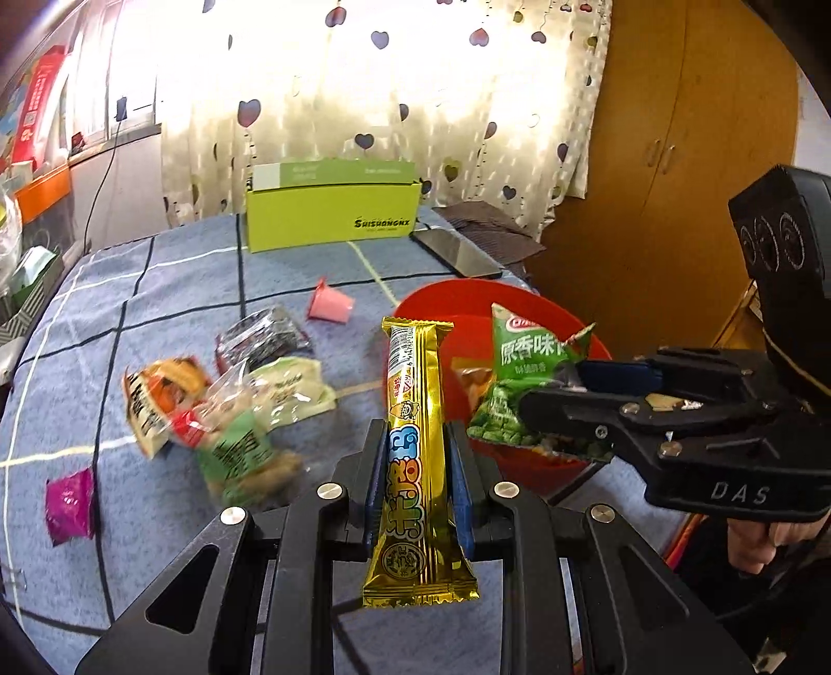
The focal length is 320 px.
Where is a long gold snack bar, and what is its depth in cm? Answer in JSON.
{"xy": [416, 447], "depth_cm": 10.6}
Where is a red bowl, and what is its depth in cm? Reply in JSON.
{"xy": [442, 301], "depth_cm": 32.6}
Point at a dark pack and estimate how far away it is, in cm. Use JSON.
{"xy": [263, 340], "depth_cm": 26.0}
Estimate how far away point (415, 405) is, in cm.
11.8
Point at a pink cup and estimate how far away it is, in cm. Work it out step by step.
Position in the image: (330, 307)
Edge pixels: (311, 297), (352, 309)
Size in the image = √((352 - 311)² + (309 - 297)²) = 43 px
True size ≈ 4.3 cm
Distance from the camera = focal length × true size / size in the image = 320 × 4.3 / 43 = 32.0 cm
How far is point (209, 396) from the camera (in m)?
0.178
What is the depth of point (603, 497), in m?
0.214
